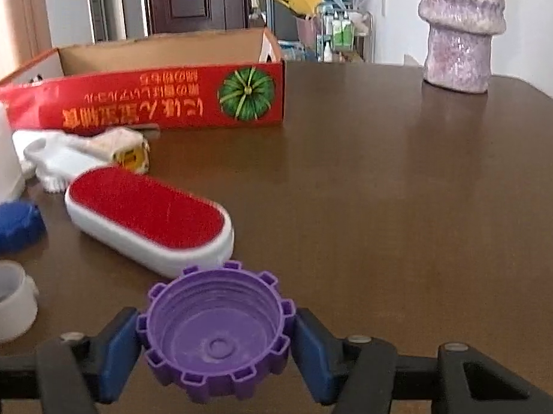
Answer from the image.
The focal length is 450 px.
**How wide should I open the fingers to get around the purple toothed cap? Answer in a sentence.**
I'd estimate 4.6 cm.

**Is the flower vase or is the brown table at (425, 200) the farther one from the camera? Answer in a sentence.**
The flower vase is the more distant one.

